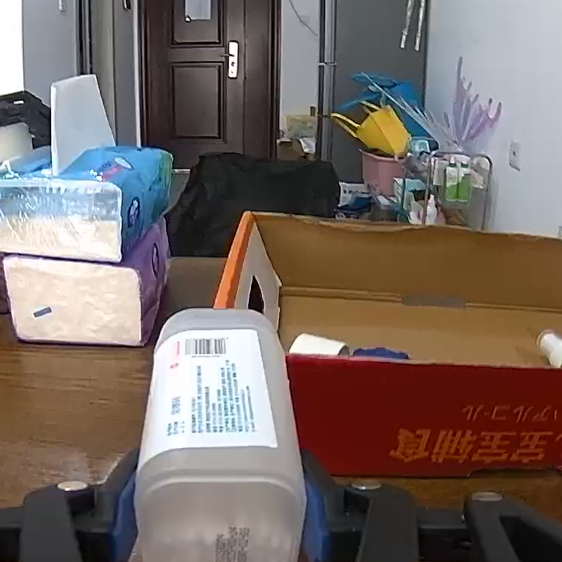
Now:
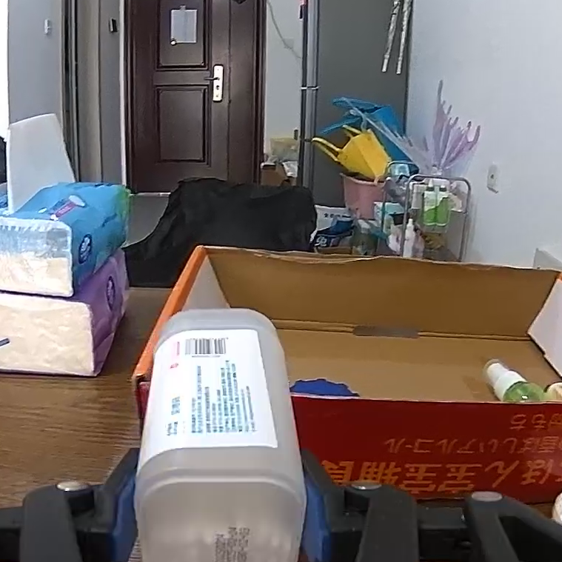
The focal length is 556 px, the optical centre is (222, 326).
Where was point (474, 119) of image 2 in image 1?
[495, 96]
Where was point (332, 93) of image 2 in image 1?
[351, 69]
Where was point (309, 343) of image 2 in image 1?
[360, 312]
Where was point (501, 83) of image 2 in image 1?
[523, 60]
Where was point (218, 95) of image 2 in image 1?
[233, 72]
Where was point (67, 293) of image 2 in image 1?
[116, 258]
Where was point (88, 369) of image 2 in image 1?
[136, 339]
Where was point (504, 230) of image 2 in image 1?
[527, 207]
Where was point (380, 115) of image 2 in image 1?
[400, 91]
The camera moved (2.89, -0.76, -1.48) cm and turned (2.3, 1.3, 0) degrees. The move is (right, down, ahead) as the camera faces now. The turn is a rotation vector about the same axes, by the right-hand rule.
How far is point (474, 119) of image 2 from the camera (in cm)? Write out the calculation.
Same point in image 1: (495, 96)
Lens distortion: too large to triangulate
Depth by eye ≈ 182.7 cm
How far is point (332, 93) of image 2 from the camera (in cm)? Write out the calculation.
Same point in image 1: (351, 69)
Lens distortion: too large to triangulate
Depth by eye ≈ 278.3 cm
